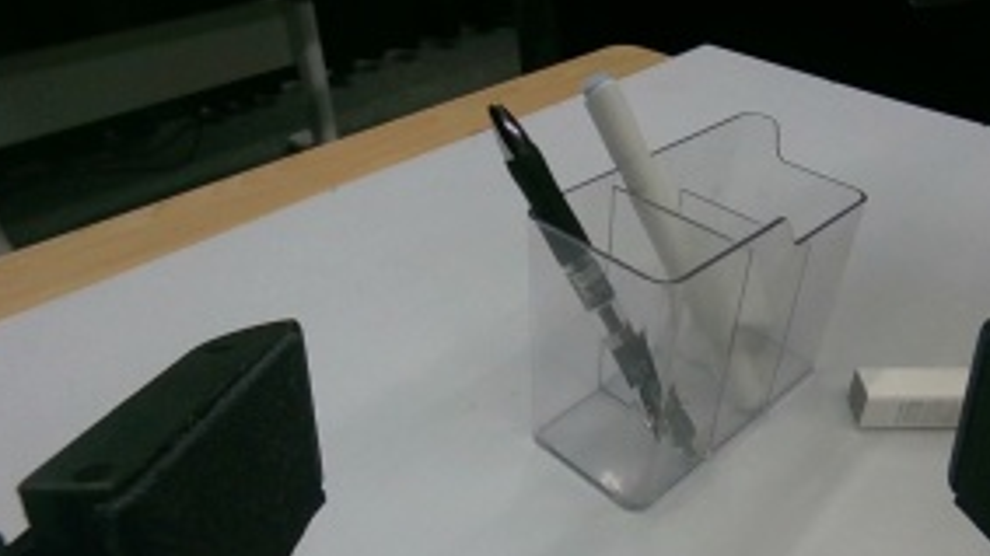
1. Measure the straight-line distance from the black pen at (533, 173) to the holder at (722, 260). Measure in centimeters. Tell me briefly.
Around 6.4 centimetres.
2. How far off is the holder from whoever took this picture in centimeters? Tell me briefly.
Roughly 22.8 centimetres from the viewpoint.
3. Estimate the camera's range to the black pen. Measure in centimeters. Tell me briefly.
Looks like 23.4 centimetres.
